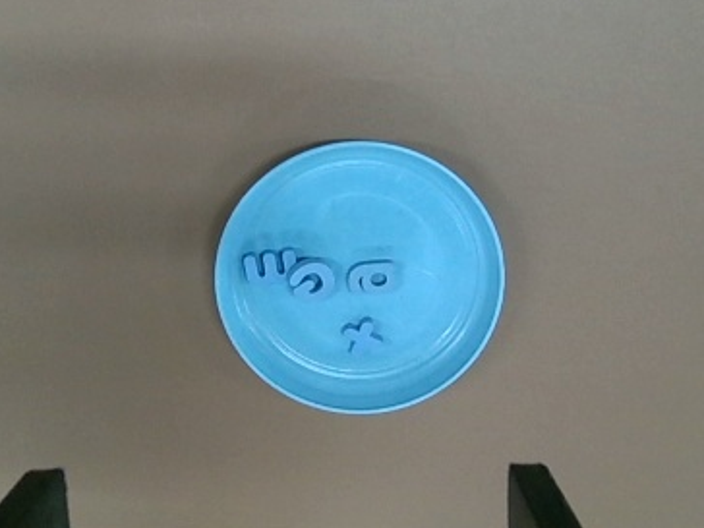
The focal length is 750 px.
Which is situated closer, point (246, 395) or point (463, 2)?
point (463, 2)

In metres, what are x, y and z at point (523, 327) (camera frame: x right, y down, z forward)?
(0.124, 0.046, 0.552)

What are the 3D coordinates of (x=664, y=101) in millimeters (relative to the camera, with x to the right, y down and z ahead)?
(210, -110, 499)

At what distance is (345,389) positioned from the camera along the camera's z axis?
0.55m

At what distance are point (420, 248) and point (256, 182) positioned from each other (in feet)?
0.41

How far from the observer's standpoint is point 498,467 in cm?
58.9

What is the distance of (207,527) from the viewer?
1.987 ft

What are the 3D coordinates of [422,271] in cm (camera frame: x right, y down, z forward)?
(5.0, 0.5, 53.5)

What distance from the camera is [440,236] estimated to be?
0.53m

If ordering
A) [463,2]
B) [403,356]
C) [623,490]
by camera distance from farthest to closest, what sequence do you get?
[623,490] > [403,356] > [463,2]

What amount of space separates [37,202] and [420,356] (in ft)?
0.96

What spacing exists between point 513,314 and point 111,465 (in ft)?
1.08

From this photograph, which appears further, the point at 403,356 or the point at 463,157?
the point at 403,356

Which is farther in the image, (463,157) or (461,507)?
(461,507)

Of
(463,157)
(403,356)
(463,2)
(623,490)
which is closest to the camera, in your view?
(463,2)

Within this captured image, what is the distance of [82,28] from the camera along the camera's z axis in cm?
48.2

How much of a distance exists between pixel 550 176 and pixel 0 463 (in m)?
0.47

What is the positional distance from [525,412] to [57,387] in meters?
0.35

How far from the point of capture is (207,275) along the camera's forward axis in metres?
0.54

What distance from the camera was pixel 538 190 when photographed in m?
0.52

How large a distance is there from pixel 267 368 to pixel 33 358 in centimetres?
17.9

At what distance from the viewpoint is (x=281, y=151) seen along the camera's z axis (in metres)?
0.51

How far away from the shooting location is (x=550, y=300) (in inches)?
21.48
